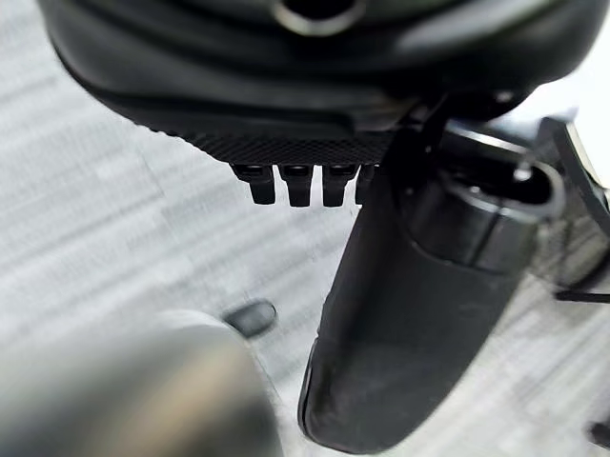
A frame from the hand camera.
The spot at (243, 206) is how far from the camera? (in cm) 62.0 centimetres
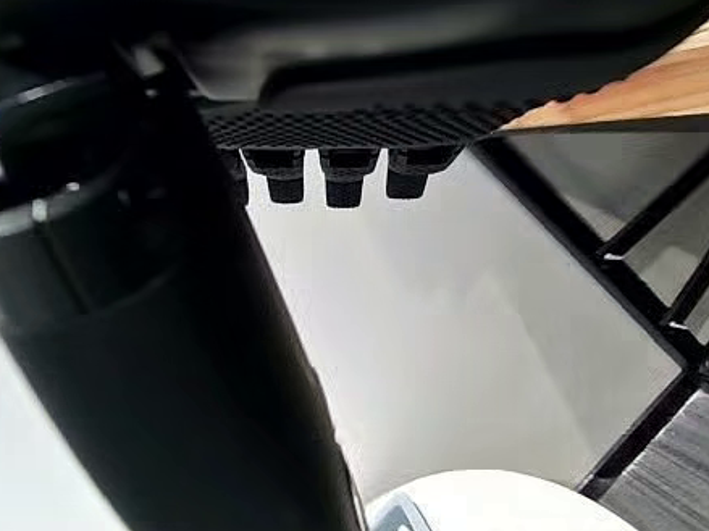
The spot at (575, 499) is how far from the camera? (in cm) 58.3 centimetres
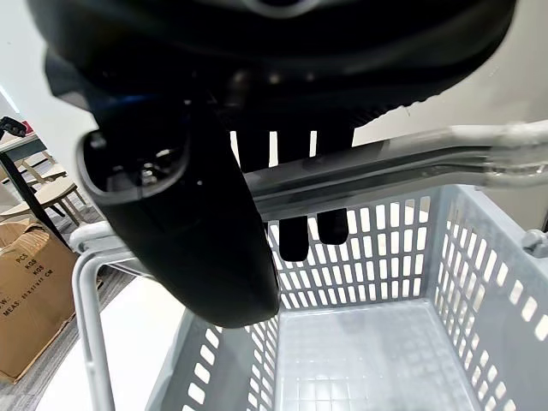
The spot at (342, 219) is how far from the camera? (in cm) 12.8 centimetres
